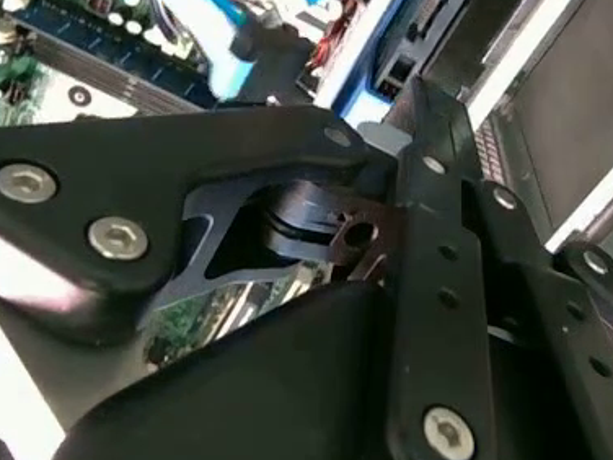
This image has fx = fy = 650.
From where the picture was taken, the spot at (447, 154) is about 0.128 metres away.
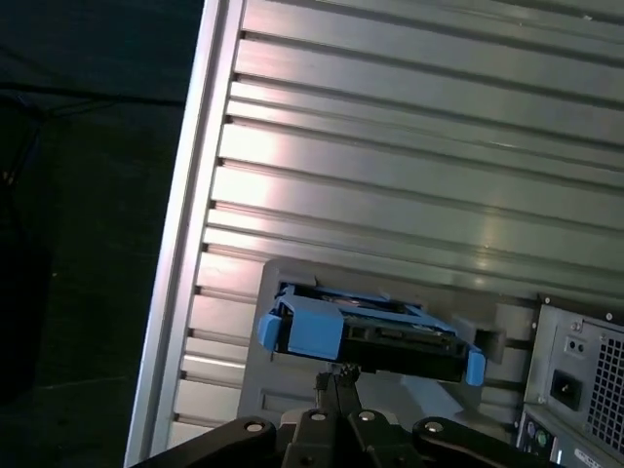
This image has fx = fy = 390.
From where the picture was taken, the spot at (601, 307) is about 0.281 metres away.
